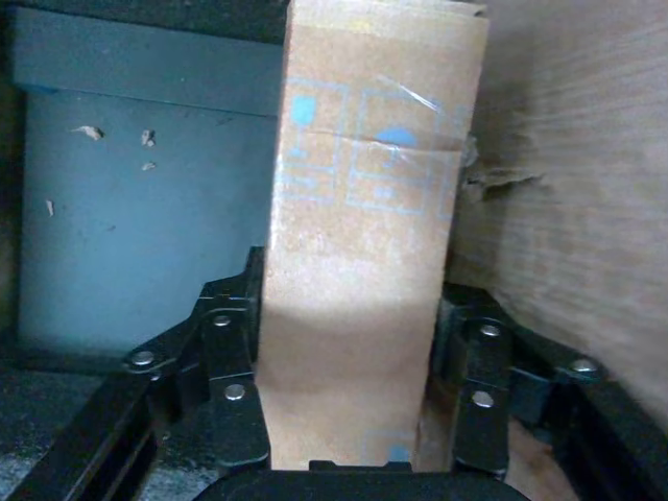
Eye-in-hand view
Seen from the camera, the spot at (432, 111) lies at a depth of 12 cm.
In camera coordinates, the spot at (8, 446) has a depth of 20 cm.
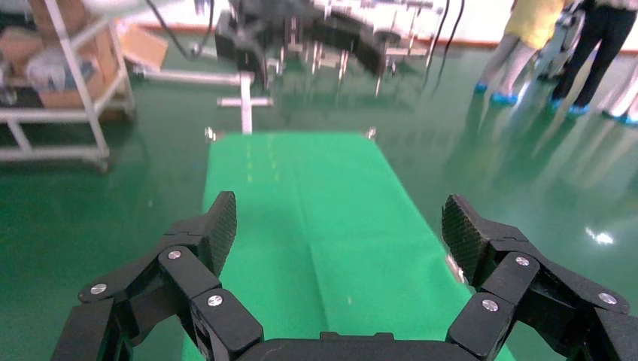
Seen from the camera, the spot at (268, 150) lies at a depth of 117 cm.
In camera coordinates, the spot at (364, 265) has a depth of 77 cm.
